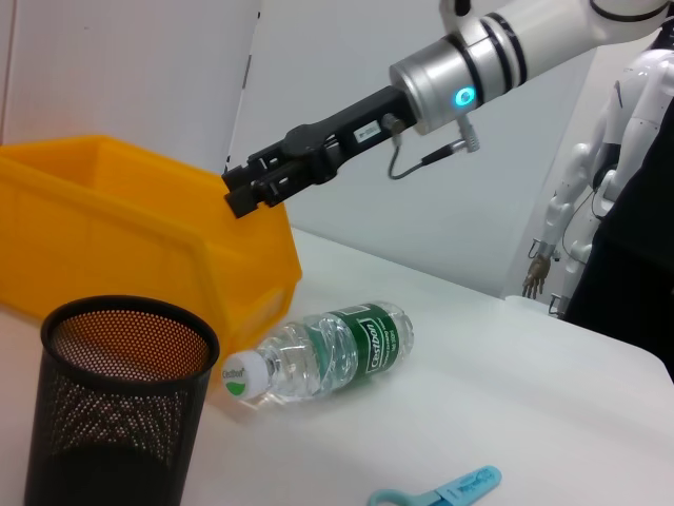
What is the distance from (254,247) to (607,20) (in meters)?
0.317

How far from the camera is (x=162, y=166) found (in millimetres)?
562

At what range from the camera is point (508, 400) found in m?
0.575

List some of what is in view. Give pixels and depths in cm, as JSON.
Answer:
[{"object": "bin", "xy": [127, 237], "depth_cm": 44.0}]

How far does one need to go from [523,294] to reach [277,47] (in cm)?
188.6

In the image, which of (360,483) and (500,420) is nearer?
(360,483)

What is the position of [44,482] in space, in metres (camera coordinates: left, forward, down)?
(0.134, 0.304, 0.107)

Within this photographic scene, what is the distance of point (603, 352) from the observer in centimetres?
74.2

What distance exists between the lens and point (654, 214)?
917 mm

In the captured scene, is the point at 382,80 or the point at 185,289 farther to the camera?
the point at 382,80

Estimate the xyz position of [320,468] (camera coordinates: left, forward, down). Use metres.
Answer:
(0.006, 0.418, 0.139)

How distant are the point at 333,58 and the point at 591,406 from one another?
1.631ft

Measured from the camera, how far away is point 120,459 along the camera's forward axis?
0.978 ft

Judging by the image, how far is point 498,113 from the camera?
2.551 feet

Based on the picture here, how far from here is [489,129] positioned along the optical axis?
2.576ft

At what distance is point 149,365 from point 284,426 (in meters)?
0.130

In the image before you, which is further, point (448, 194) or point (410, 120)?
point (448, 194)

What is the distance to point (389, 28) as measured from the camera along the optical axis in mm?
779
